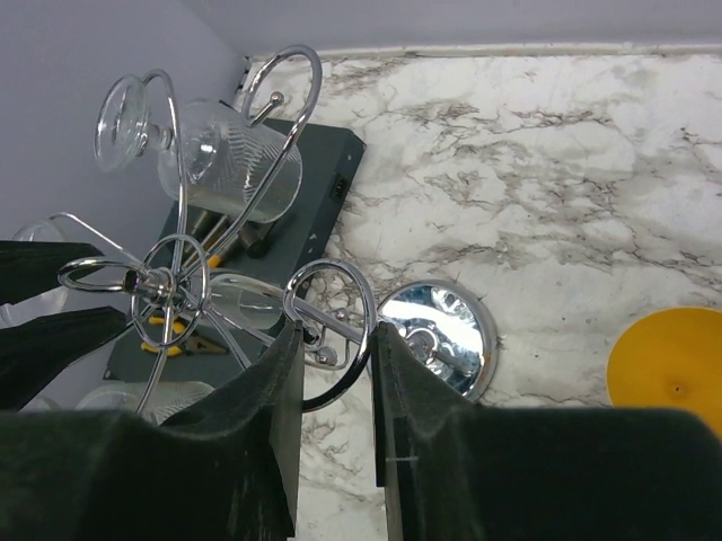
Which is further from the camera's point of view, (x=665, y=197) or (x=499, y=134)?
(x=499, y=134)

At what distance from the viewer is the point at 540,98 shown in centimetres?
48.8

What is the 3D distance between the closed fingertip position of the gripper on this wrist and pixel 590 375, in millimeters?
335

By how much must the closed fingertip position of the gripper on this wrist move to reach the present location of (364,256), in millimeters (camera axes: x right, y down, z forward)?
(6, -41, 402)

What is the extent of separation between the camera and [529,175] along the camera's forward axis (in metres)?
0.473

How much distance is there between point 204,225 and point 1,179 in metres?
0.261

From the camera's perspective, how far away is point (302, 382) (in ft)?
0.369

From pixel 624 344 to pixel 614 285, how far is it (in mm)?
176

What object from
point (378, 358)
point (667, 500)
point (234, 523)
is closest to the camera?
point (667, 500)

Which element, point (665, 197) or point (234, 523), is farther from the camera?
point (665, 197)

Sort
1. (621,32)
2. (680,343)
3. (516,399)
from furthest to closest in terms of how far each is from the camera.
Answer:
1. (621,32)
2. (516,399)
3. (680,343)

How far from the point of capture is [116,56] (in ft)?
2.106

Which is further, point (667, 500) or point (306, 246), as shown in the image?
point (306, 246)

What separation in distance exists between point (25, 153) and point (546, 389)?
0.700 m

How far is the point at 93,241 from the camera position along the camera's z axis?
2.206 ft

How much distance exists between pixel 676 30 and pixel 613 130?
0.108 m

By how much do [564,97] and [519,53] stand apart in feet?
0.282

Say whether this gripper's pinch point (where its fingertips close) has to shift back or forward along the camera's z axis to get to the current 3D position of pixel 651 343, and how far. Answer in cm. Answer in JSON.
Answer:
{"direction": "forward", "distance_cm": 11.0}

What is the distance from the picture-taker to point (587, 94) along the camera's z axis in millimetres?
463

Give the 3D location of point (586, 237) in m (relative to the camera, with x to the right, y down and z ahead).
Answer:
(0.216, -0.036, 0.429)

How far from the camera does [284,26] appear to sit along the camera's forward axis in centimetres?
66.9

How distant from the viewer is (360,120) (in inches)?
24.00

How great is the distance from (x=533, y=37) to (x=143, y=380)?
0.679m

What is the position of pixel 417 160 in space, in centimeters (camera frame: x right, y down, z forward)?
(6.6, -14.0, 54.7)

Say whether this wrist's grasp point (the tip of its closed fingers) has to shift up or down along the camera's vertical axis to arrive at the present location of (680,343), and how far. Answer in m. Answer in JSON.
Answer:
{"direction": "down", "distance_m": 0.022}

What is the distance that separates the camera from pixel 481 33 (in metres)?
0.531

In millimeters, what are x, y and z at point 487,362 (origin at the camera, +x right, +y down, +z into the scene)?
(121, 87, 434)
